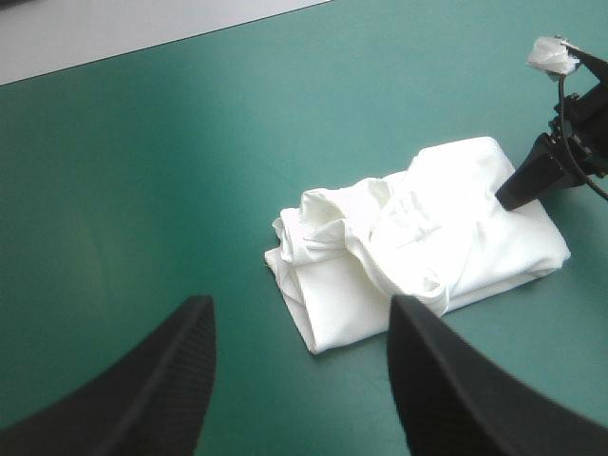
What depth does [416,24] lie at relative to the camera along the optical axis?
2.016 ft

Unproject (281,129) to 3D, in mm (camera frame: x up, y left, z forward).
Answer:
(89, 22, 555)

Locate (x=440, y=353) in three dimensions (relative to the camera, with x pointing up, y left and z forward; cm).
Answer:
(-2.8, -2.6, 8.7)

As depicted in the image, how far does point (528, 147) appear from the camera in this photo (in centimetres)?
51.7

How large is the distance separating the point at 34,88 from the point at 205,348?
0.627 meters

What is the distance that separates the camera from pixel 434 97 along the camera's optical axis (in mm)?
558

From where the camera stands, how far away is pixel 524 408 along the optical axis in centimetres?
7.0

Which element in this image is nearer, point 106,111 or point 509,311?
point 509,311

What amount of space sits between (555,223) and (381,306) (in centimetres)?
19.9

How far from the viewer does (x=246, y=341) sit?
1.456 feet

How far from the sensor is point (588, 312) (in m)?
0.432

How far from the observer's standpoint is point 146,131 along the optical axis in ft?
1.866

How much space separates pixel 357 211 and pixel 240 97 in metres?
0.240

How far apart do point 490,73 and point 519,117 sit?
0.069 meters

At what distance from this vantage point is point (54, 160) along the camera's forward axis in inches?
22.01

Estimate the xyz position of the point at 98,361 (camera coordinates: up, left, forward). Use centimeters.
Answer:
(-14.8, 19.0, 44.7)

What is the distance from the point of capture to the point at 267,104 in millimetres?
574

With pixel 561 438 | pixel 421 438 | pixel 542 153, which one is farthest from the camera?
pixel 542 153

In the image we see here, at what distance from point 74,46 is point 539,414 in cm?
71.3

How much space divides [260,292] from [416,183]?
18.8cm

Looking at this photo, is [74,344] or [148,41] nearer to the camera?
[74,344]

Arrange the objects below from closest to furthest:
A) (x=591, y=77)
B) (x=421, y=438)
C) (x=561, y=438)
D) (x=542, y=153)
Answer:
(x=561, y=438) < (x=421, y=438) < (x=542, y=153) < (x=591, y=77)

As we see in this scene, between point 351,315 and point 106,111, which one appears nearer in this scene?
point 351,315
